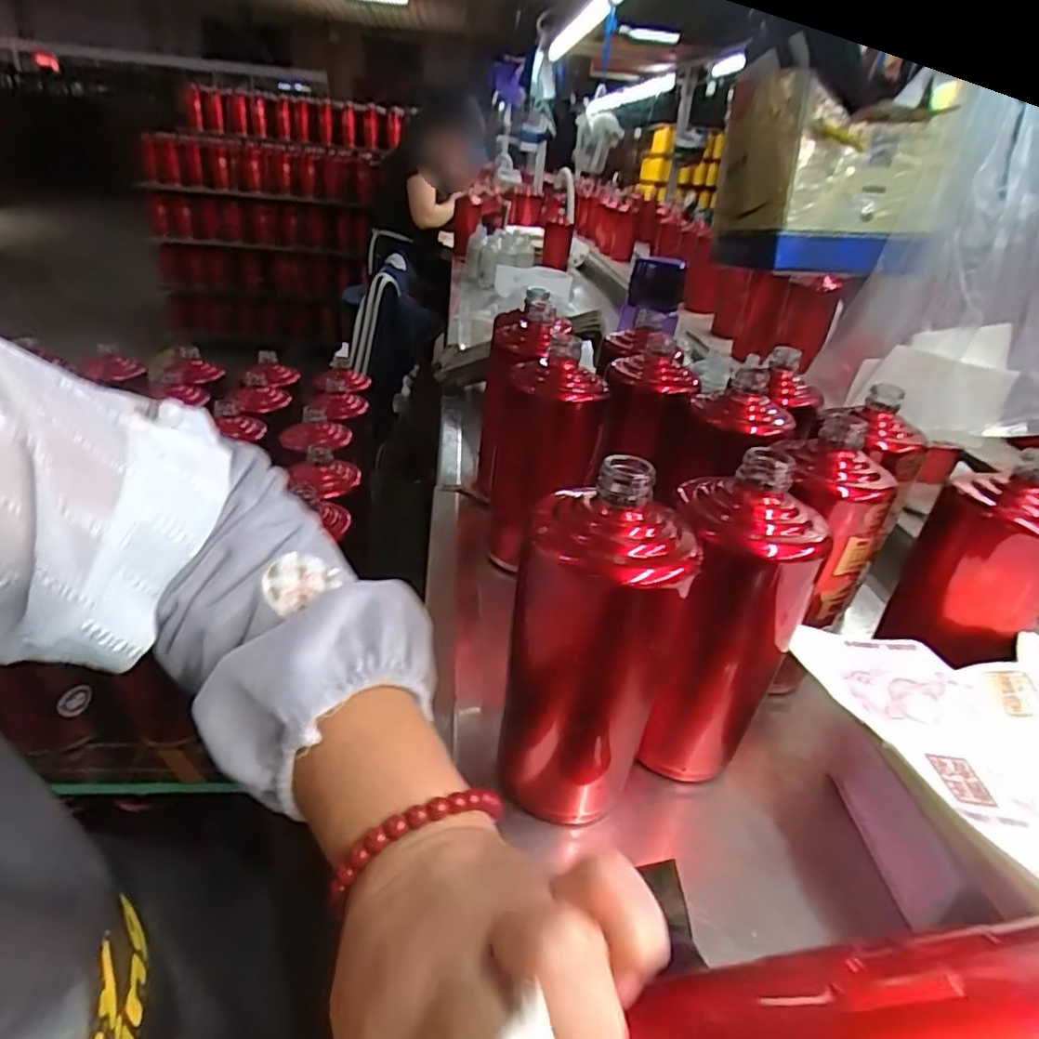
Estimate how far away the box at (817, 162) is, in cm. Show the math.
Edges: (831, 34), (780, 272)
Actual span ≈ 20.3 cm
Span in the image = √((831 − 780)² + (272 − 34)²) = 243 px
Focal length ≈ 640 px
Distance = focal length × actual span ÷ span in the image = 640 × 20.3 ÷ 243 = 53.5 cm
